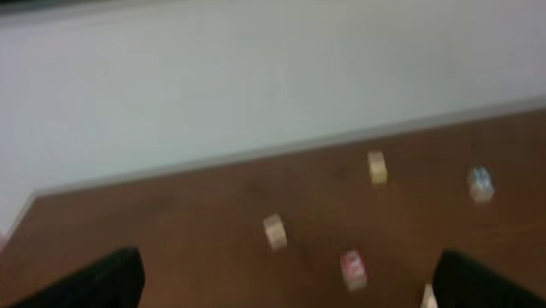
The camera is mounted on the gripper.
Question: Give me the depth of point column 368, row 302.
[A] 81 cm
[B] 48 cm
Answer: [B] 48 cm

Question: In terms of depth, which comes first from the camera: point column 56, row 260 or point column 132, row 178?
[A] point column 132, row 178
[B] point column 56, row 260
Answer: [B] point column 56, row 260

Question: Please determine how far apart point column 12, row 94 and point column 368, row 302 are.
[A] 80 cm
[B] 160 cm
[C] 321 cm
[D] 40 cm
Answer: [A] 80 cm

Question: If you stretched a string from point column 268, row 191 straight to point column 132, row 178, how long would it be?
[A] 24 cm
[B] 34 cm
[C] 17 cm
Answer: [B] 34 cm

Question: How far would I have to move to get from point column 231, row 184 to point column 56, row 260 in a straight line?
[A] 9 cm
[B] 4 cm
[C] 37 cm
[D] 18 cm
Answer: [C] 37 cm

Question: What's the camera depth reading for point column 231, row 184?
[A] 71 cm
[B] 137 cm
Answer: [A] 71 cm

